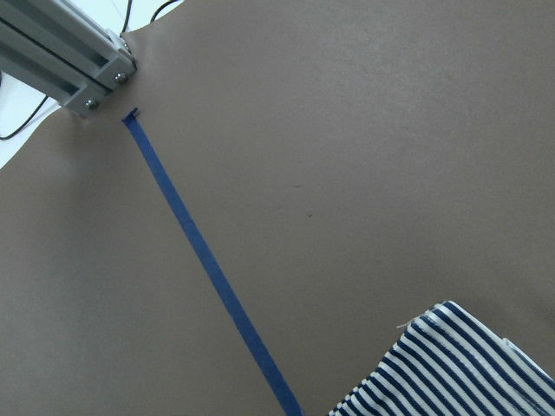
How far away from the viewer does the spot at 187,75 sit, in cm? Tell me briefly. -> The spot at 187,75 sits about 31.3 cm away.
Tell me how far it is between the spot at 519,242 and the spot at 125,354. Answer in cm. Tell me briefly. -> 25.1 cm
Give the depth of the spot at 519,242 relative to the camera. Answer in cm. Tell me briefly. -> It's about 21.0 cm away.
